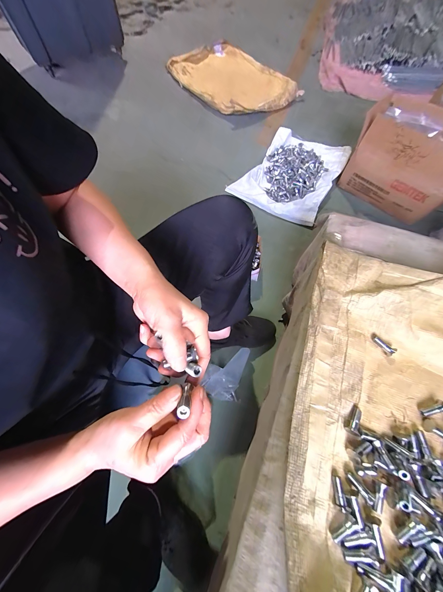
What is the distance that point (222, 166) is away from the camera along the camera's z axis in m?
1.111

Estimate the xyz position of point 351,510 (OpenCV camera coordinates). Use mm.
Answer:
(165, 270, 289)

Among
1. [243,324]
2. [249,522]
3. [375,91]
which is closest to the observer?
[249,522]

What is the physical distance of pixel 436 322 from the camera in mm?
386

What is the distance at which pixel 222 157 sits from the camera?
1104 millimetres

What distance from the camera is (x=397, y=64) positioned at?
1530 millimetres

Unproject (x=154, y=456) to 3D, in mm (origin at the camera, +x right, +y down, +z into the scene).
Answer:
(-57, 136, 195)

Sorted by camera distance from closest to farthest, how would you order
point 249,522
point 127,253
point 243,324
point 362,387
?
1. point 127,253
2. point 249,522
3. point 362,387
4. point 243,324

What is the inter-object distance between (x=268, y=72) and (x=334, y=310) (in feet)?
5.837

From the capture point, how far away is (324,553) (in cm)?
27.1

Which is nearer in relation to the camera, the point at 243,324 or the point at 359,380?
the point at 359,380

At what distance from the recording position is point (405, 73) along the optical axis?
1.489m

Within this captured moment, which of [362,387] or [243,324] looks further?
[243,324]

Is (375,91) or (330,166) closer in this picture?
(330,166)

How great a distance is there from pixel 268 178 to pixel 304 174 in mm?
156

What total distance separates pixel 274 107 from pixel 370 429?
1590 mm

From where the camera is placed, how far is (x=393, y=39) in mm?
1776

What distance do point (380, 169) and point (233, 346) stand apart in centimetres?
86.9

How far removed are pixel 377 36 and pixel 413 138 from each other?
5.576ft

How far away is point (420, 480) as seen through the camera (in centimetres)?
31.0

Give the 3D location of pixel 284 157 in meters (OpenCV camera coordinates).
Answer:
(0.291, -0.638, 1.057)

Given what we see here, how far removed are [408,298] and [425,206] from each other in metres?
0.717

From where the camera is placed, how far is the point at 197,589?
18.64 inches
